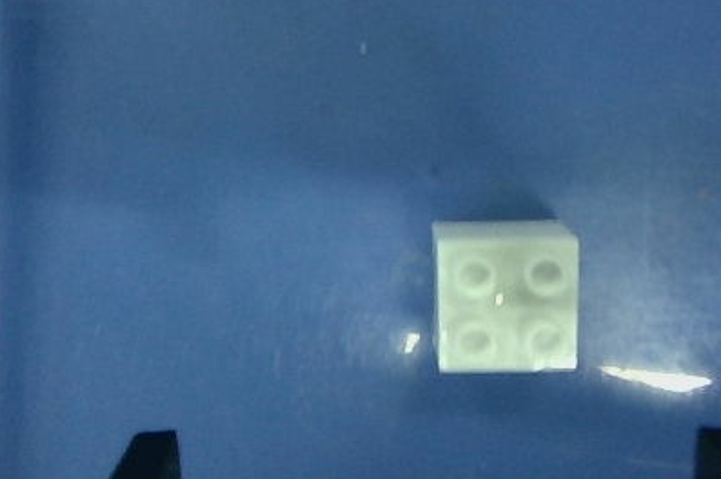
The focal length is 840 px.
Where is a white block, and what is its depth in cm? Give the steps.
Pixel: (505, 273)
Edge pixels: (505, 222), (505, 371)
Size in pixels = 371 - 222 = 149 px
Physical size: about 3.6 cm
Depth = focal length * physical size / size in pixels = 840 * 3.6 / 149 = 20.3 cm
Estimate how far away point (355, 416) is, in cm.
22.5
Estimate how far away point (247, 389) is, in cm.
22.5
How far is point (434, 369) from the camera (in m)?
0.223
